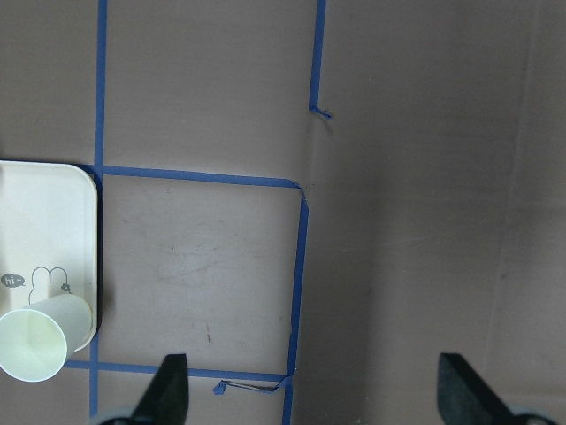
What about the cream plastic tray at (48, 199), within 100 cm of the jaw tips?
yes

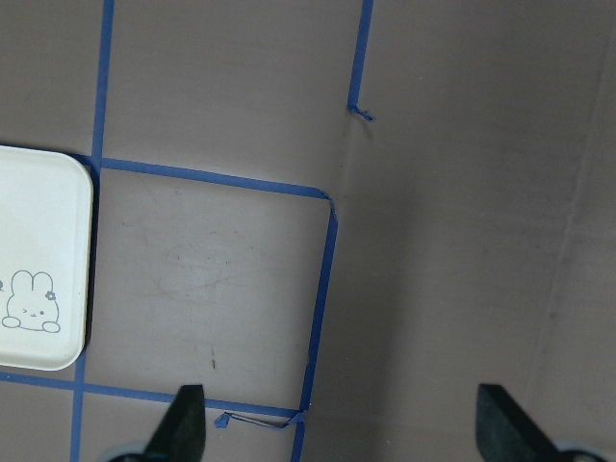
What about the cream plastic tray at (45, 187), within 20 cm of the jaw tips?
no

